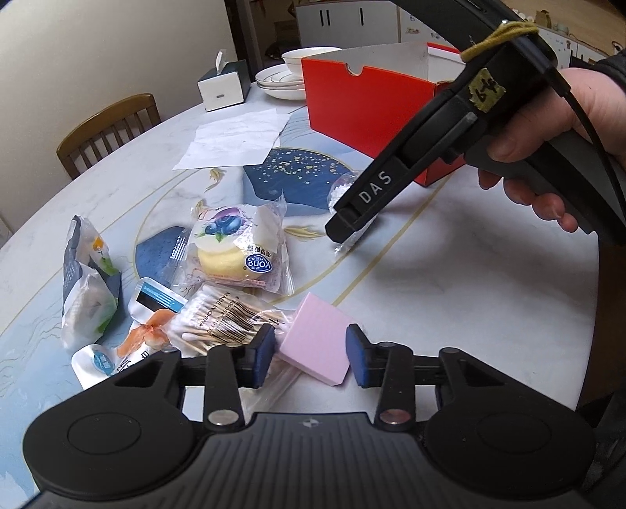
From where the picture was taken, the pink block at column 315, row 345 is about 15 cm away.
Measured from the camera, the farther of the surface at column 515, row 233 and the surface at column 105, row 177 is the surface at column 105, row 177.
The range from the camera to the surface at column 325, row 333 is 16 cm.
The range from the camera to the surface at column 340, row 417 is 6 cm.
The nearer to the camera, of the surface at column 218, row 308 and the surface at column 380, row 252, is the surface at column 218, row 308.
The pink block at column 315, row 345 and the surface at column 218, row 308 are 7 cm apart.
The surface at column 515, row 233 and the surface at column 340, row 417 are 25 cm apart.
